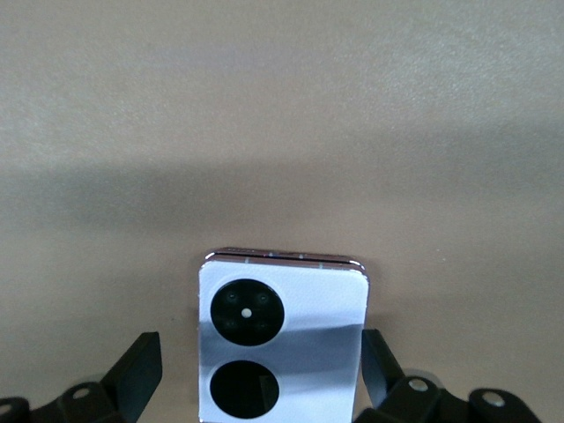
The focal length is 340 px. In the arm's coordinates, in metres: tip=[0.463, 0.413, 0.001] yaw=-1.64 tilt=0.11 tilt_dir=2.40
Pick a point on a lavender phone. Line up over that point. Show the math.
Lavender phone: at (280, 342)
Going straight down, the gripper lands at: (261, 337)
Offset right in the picture ≈ 0.011 m
Offset up in the picture ≈ 0.005 m
Picture right, in the arm's axes = (cos(yaw), sin(yaw)) = (cos(-1.64), sin(-1.64)) = (-0.069, -0.998)
Picture up, in the arm's axes = (-sin(yaw), cos(yaw)) = (0.998, -0.069)
Move = offset right * picture right + offset up * picture up = 0.011 * (-0.069, -0.998) + 0.005 * (0.998, -0.069) = (0.004, -0.011) m
Target = tip + move = (0.463, 0.413) + (0.004, -0.011) = (0.467, 0.402) m
Length of the move = sqrt(0.004^2 + (-0.011)^2) = 0.012 m
Lined up to begin with (within 0.02 m)? 0.012 < 0.02, so yes
